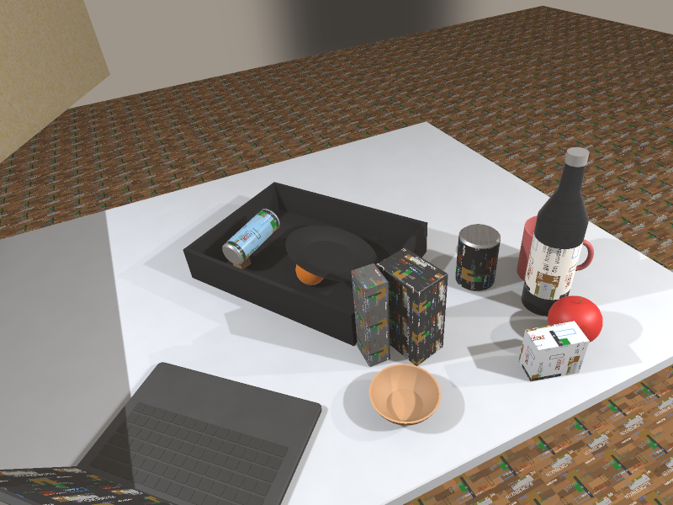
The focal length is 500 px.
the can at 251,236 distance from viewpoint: 1016 millimetres
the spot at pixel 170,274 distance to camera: 1065 millimetres
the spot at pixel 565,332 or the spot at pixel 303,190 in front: The spot at pixel 565,332
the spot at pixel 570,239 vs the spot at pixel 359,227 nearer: The spot at pixel 570,239
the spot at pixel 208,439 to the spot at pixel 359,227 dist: 561 millimetres
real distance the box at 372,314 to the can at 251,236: 371 millimetres
